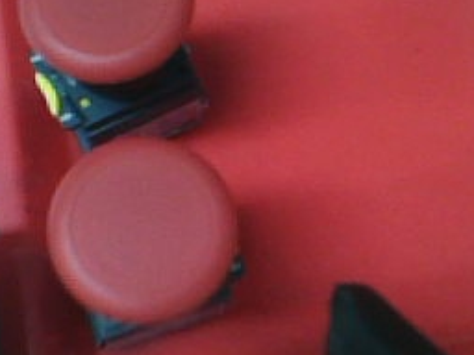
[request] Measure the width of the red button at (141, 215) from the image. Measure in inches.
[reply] It measures about 1.5 inches.
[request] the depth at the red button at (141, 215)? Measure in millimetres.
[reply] Roughly 186 millimetres from the viewpoint.
